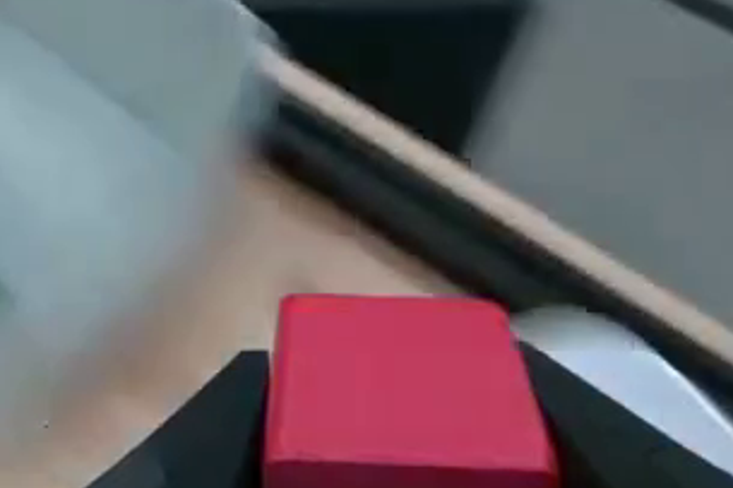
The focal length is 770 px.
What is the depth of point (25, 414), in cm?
22.8
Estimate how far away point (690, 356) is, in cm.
24.9
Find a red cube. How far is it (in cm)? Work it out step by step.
Position in the image: (409, 460)
Edge pixels: (263, 472), (556, 479)
Apparent size = sqrt((556 - 263)^2 + (479 - 472)^2) = 293 px
Actual size ≈ 2.8 cm
Distance = focal length * actual size / apparent size = 770 * 2.8 / 293 = 7.4 cm
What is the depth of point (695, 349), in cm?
25.3
